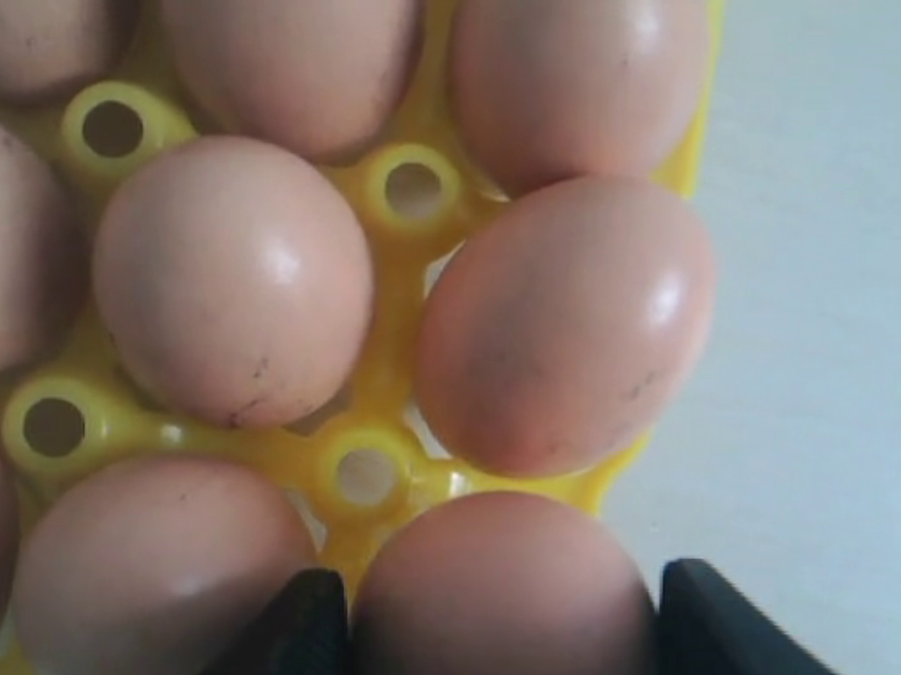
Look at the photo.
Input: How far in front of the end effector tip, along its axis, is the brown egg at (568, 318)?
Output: 0.018 m
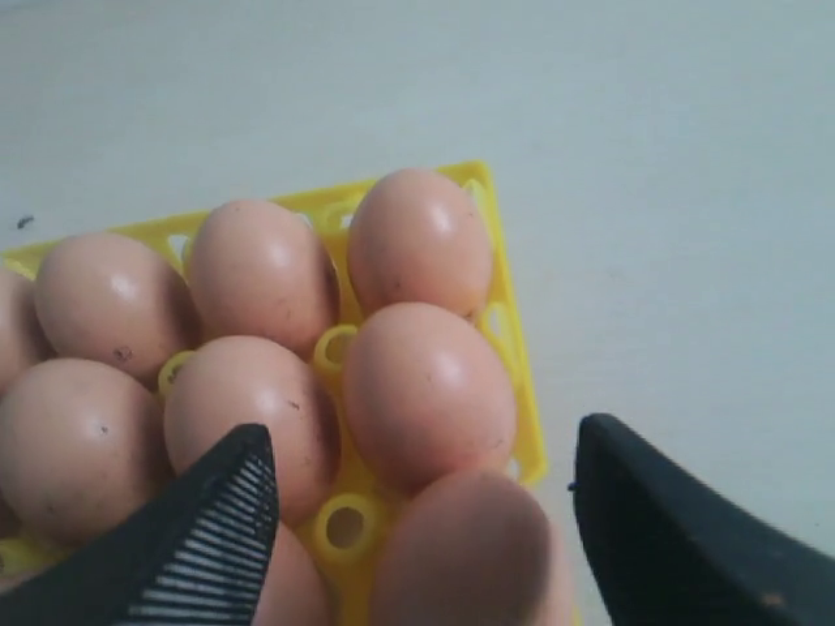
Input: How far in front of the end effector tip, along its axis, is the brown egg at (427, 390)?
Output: 0.026 m
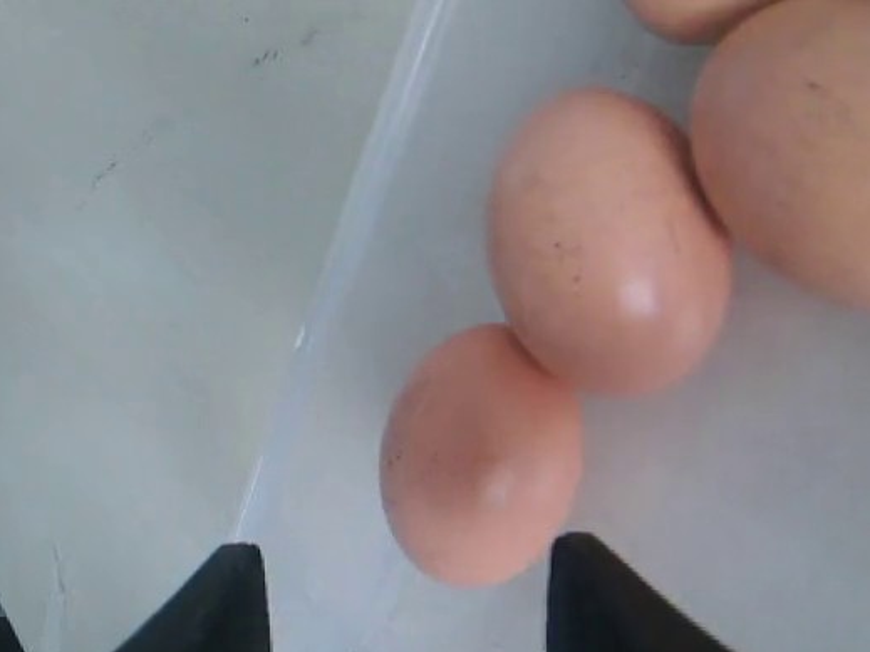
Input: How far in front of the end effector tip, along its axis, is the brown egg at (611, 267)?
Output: 0.035 m
